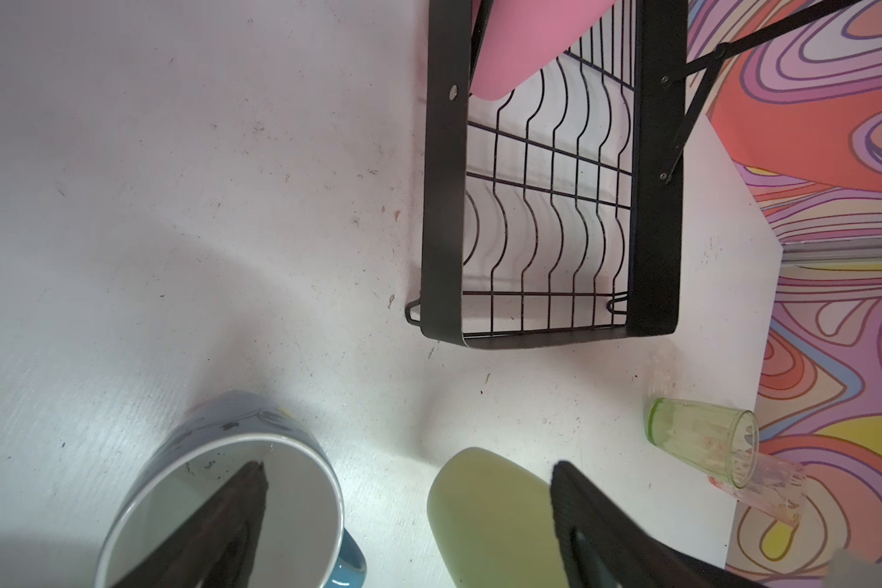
<question>The blue mug sideways from the fingers: how far (m)?</question>
<answer>left by 0.041</answer>
<question>If I'm the end effector, what's the offset to the dish rack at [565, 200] from my fingertips (m)?</question>
<answer>right by 0.158; up by 0.018; forward by 0.265</answer>
<question>How much distance separates the camera from the blue mug (m)? Number only.</question>
<answer>0.144</answer>
